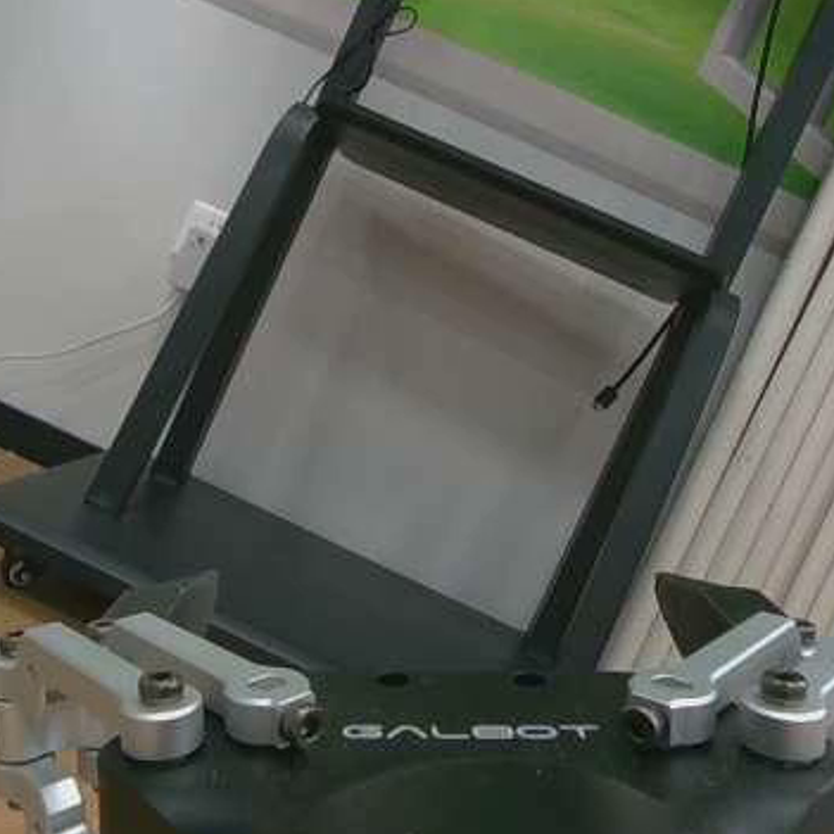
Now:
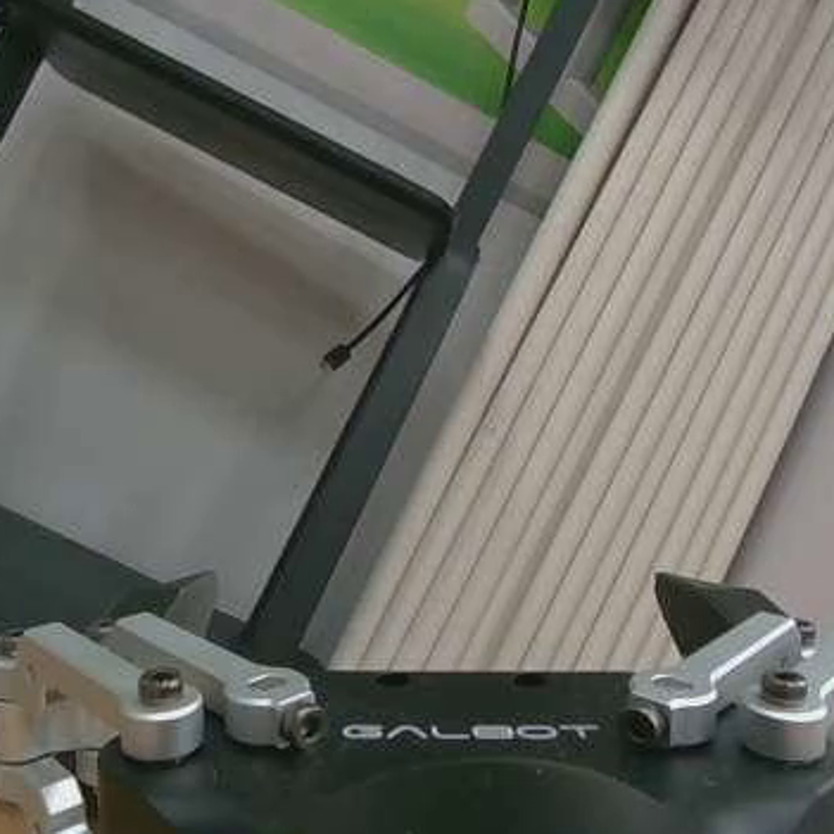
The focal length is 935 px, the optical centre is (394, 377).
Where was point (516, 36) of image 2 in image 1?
[756, 92]
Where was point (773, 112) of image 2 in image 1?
out of view
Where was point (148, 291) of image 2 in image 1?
[423, 339]
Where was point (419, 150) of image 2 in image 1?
[661, 200]
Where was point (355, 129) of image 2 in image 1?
[601, 185]
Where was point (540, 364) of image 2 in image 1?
[791, 396]
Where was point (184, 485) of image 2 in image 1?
[459, 508]
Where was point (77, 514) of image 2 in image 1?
[369, 535]
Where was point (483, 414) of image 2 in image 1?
[739, 443]
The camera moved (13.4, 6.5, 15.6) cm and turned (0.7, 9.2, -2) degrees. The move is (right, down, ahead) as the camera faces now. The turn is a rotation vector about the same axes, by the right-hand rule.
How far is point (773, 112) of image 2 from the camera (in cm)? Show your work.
Same point in image 1: out of view, so can't triangulate
Estimated depth ≈ 106.4 cm
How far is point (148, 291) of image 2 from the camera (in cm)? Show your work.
Same point in image 1: (423, 339)
Lens distortion: small
Corrected for the turn = (423, 339) rotated by (-0.7, -9.2, 2) degrees = (273, 349)
Parallax in x = 273 − 148 = 125 px
Pixels from centre = 273 − 394 = -121 px
Depth = (focal length × move right − pixels from centre × move ahead) ÷ parallax = (935 × 13.4 − (-121) × 15.6) ÷ 125 = (12529 − (-1887.6)) ÷ 125 = 14416.6 ÷ 125 = 115.3 cm
